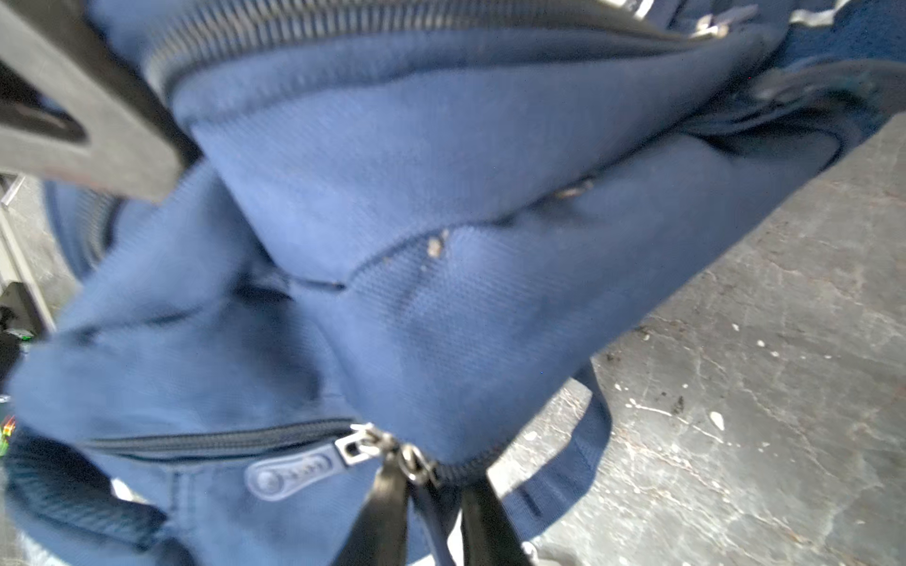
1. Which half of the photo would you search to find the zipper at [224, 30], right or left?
Left.
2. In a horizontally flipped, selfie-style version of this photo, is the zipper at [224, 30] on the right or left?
Right.
